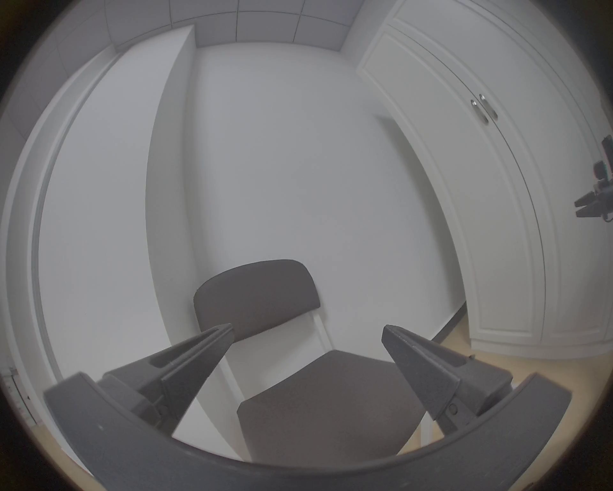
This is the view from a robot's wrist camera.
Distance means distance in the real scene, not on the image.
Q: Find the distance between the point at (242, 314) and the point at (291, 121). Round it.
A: ~92 centimetres
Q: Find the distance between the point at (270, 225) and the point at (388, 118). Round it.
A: ~126 centimetres
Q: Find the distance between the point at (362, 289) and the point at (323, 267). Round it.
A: ~20 centimetres
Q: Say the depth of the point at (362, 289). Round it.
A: ~68 centimetres
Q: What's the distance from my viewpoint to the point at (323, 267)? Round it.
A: ~65 centimetres
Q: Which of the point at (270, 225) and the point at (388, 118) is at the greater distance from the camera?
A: The point at (388, 118)
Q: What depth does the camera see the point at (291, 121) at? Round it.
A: ~75 centimetres
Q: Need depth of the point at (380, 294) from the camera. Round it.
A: ~70 centimetres
